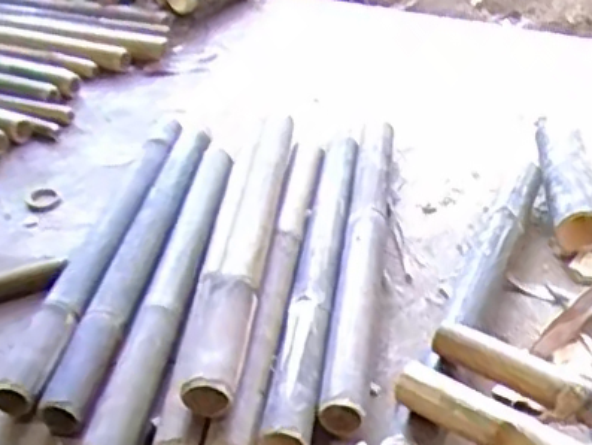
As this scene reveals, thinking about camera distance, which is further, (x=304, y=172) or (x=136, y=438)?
(x=304, y=172)

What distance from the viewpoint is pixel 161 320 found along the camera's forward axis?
1022 mm

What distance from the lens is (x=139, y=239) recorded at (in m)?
1.125

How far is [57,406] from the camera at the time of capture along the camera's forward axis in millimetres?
934

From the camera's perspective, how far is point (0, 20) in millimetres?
1603

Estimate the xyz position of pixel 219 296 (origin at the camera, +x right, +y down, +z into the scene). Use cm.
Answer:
(-9.0, 8.7, 98.5)

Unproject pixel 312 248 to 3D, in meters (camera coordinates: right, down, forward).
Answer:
(0.022, 0.035, 1.120)

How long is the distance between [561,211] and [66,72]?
959 mm

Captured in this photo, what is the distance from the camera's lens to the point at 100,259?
1.108m

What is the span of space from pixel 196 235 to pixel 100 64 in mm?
643

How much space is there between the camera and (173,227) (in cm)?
112.6

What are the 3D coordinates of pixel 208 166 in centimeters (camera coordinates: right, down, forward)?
(-13.5, -8.6, 128.4)

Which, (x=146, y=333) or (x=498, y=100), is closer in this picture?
(x=146, y=333)

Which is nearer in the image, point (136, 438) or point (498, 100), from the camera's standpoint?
point (136, 438)

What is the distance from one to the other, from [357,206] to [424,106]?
393 mm

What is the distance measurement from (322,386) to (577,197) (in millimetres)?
483

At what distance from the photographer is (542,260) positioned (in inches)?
46.20

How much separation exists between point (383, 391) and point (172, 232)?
0.356 m

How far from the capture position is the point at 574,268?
112.1cm

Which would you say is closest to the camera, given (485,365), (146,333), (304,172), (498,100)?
(485,365)

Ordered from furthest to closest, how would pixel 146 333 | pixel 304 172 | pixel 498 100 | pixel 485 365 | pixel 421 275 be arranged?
pixel 498 100 > pixel 304 172 > pixel 421 275 > pixel 146 333 > pixel 485 365

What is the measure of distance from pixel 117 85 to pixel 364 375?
857 millimetres

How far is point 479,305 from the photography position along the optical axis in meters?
1.036
